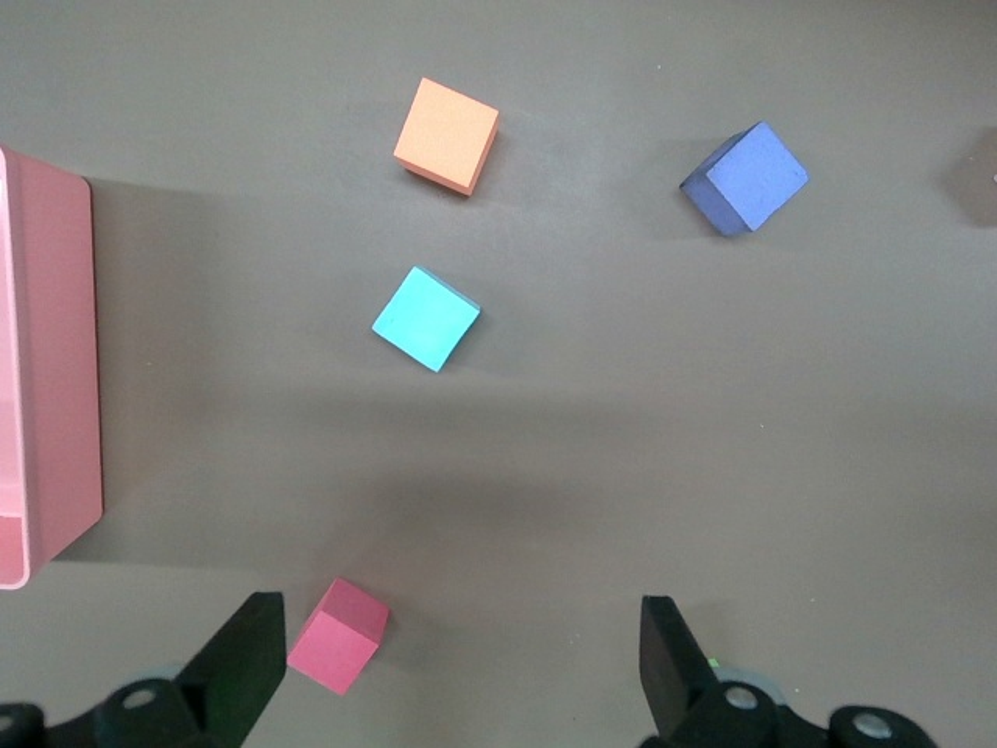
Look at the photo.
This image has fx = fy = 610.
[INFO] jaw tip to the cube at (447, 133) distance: 36.8 cm
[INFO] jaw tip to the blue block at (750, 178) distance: 41.0 cm
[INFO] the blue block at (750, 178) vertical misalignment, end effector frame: 18.9 cm up
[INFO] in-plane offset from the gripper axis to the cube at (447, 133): 3.1 cm left, then 21.8 cm up
